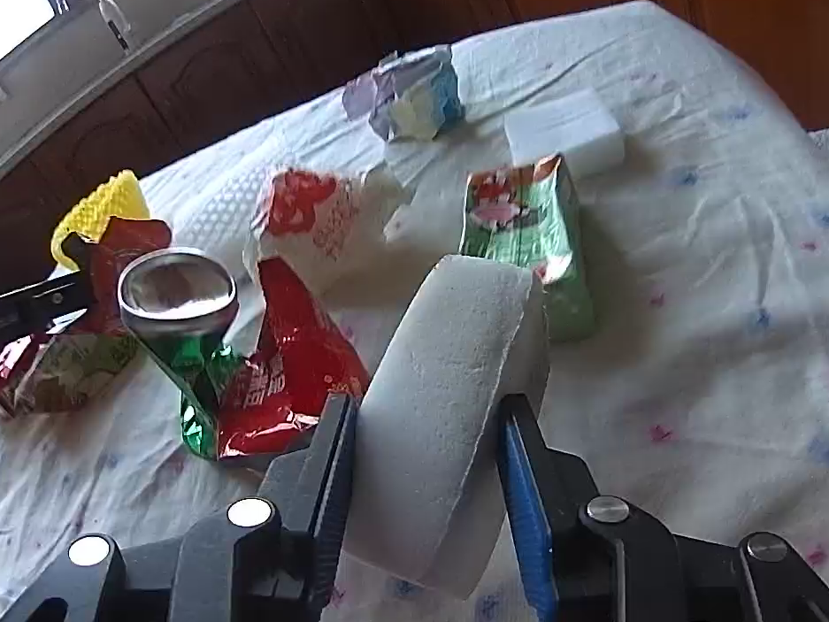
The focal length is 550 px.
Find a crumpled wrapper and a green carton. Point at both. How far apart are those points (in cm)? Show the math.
Crumpled wrapper: at (410, 95), depth ≈ 32.9 cm
Green carton: at (530, 237), depth ≈ 20.8 cm
Difference across the image ≈ 10.7 cm
Depth difference = 32.9 − 20.8 = 12.1 cm
Straight-line distance = √(difference across the image² + depth difference²) = √(10.7² + 12.1²) = 16.2 cm
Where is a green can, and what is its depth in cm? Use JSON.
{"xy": [180, 308], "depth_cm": 18.3}
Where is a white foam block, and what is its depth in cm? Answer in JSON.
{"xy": [446, 379], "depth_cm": 11.9}
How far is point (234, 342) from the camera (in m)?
0.280
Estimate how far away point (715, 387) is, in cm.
15.7
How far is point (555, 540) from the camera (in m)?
0.069
